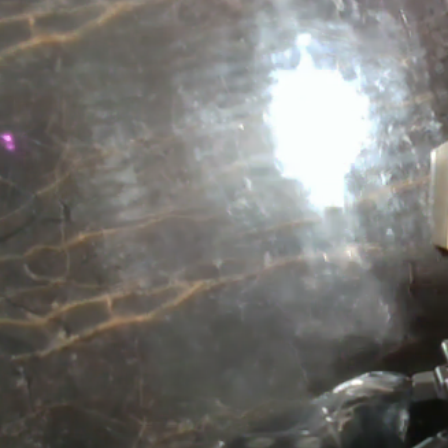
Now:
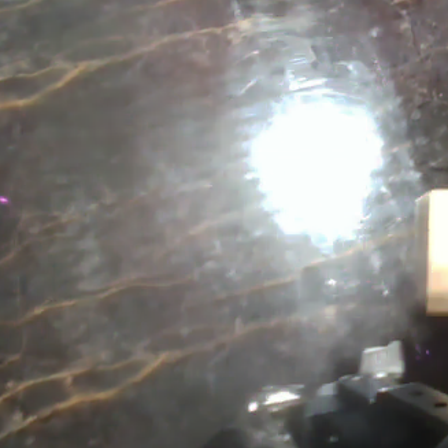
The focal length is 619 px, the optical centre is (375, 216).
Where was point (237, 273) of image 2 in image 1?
[267, 210]
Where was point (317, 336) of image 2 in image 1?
[339, 272]
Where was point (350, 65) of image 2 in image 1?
[377, 15]
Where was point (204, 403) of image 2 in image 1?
[234, 327]
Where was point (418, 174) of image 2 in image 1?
[438, 125]
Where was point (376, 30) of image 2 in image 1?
out of view
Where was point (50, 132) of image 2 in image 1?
[91, 68]
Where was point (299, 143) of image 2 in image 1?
[328, 90]
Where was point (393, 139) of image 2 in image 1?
[416, 89]
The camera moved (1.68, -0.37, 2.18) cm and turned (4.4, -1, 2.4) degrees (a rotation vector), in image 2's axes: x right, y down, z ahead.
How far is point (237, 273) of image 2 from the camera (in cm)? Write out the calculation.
Same point in image 1: (267, 210)
Lens distortion: small
Without the rotation = (267, 210) rotated by (-4.4, 1, -2.4) degrees = (279, 262)
Shift in x = 279 - 237 = 42 px
Pixels from centre = 279 - 375 = -96 px
Depth = (focal length * move right - pixels from centre * move ahead) / shift = (619 * 1.68 - (-96) * 2.18) / 42 = (1039.92 - (-209.28)) / 42 = 1249.2 / 42 = 29.7 cm
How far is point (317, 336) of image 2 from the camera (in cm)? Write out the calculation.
Same point in image 1: (339, 272)
Lens distortion: small
Without the rotation = (339, 272) rotated by (-4.4, 1, -2.4) degrees = (353, 322)
Shift in x = 353 - 317 = 36 px
Pixels from centre = 353 - 375 = -22 px
Depth = (focal length * move right - pixels from centre * move ahead) / shift = (619 * 1.68 - (-22) * 2.18) / 36 = (1039.92 - (-47.96)) / 36 = 1087.88 / 36 = 30.2 cm
